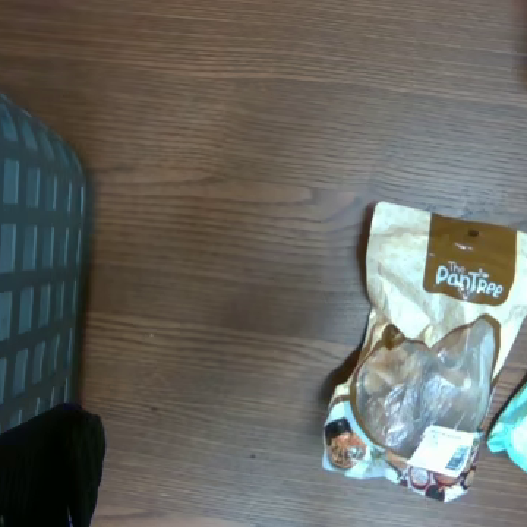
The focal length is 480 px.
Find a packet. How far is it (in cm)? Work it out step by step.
Position in the image: (458, 273)
Edges: (408, 487), (470, 222)
Size in pixels = sqrt((470 - 408)**2 + (487 - 222)**2) = 272 px
Actual size ~ 21.2 cm
Depth = focal length * actual size / size in pixels = 480 * 21.2 / 272 = 37.4 cm
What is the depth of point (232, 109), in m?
0.391
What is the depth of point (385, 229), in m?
0.362
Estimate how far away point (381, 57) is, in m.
0.391
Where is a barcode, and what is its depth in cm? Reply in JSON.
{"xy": [458, 458], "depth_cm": 37.2}
